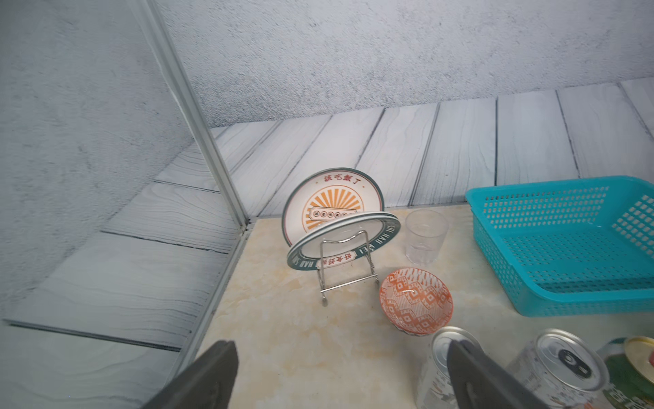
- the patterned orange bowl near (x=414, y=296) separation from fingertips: 36.8cm
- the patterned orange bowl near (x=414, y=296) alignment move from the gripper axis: right by 14.6cm, then down by 22.5cm
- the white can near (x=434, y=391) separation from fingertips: 22.3cm
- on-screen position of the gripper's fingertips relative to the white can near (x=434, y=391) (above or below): above
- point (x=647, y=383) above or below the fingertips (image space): below
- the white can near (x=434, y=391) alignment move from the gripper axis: right by 10.7cm, then down by 18.0cm
